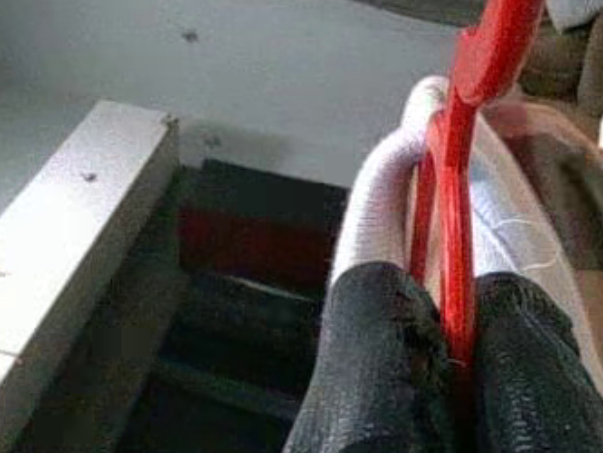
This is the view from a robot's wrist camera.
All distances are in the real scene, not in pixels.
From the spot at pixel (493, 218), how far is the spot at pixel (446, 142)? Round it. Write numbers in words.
Three centimetres
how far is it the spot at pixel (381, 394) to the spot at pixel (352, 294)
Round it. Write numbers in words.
Two centimetres
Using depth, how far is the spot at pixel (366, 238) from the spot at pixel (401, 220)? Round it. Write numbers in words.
One centimetre
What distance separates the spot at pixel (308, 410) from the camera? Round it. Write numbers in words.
Seven centimetres
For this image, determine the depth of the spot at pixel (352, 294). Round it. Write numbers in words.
Eight centimetres
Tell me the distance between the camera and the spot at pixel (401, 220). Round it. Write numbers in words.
Twelve centimetres
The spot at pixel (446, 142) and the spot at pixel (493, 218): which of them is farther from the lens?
The spot at pixel (493, 218)
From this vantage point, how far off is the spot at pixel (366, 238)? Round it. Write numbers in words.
Eleven centimetres
